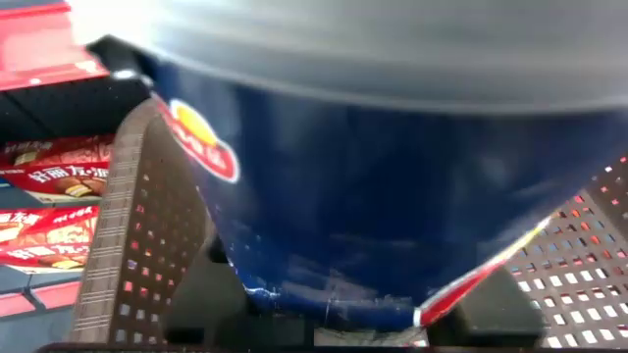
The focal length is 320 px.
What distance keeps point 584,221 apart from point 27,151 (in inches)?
29.06

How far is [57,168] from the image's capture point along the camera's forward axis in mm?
517

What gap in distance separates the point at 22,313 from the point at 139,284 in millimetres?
553

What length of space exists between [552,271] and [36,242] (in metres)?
0.59

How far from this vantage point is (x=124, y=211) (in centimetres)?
17.7

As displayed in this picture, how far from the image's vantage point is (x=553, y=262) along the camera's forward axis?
23.0cm

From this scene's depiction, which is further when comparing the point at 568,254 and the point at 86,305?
the point at 568,254

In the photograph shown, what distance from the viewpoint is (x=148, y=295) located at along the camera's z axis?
17.5 centimetres

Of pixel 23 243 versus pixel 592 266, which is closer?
pixel 592 266

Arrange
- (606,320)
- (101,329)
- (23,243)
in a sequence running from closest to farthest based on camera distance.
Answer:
1. (101,329)
2. (606,320)
3. (23,243)

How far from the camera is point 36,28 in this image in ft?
0.59

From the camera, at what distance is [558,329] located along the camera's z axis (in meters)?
0.21

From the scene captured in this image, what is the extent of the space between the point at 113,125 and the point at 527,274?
581 mm

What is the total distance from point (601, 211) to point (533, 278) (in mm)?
81

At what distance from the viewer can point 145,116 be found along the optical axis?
0.692 feet

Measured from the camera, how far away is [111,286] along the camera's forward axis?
0.510ft

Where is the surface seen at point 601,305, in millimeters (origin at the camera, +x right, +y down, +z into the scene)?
(197, 87, 213)

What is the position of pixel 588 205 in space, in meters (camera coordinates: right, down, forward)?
(0.218, 0.022, 0.246)

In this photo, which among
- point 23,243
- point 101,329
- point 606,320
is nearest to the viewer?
point 101,329

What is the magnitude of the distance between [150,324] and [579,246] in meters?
0.29

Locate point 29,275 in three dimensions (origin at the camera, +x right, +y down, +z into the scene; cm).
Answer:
(-42.8, 15.0, 48.7)

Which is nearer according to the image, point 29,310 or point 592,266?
point 592,266

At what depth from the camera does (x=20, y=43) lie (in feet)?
0.57
